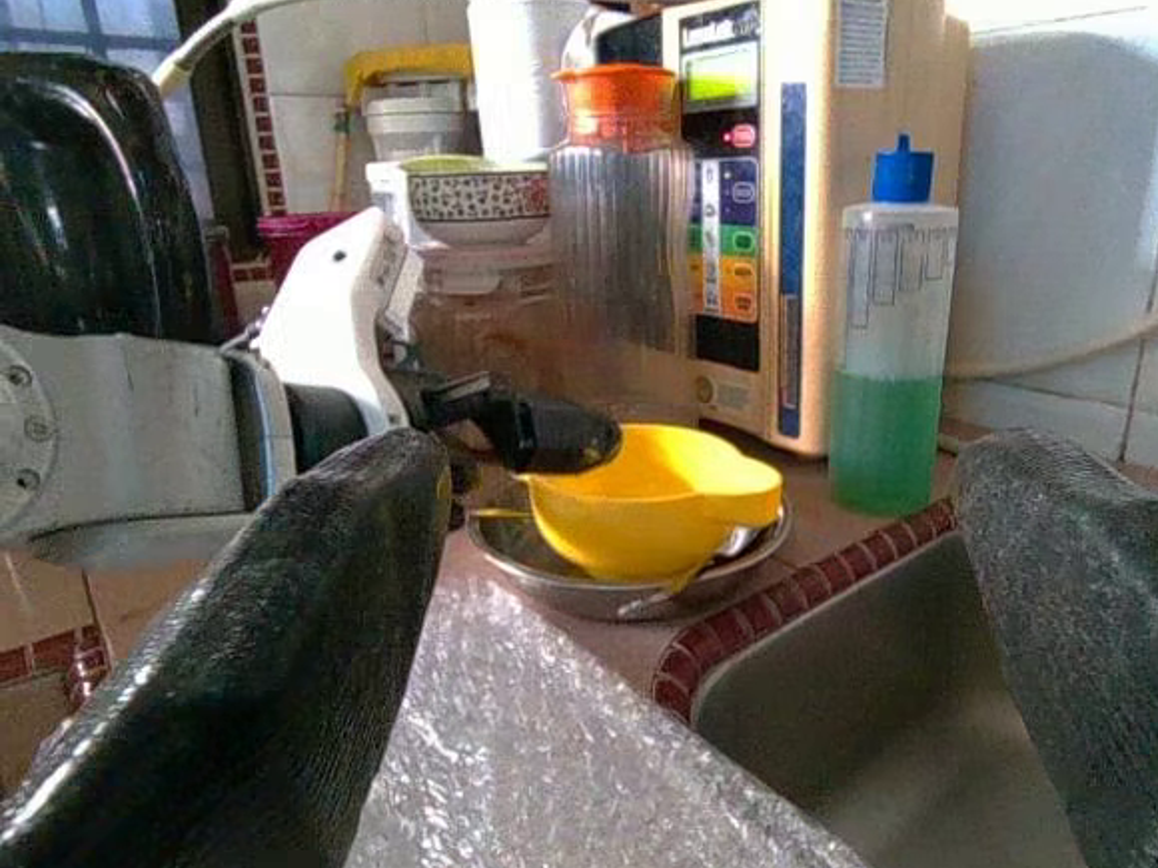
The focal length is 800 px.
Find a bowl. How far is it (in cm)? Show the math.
Location: (468, 200)
Endpoints: (410, 200), (548, 200)
Span in pixels = 548 − 410 = 138 px
True span ≈ 9.3 cm
Depth = focal length × true span / span in pixels = 800 × 9.3 / 138 = 53.9 cm
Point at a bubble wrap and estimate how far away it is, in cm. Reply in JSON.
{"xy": [534, 785], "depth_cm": 24.9}
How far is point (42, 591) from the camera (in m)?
0.420
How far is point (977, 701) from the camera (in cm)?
48.7
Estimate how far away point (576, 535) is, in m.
0.366
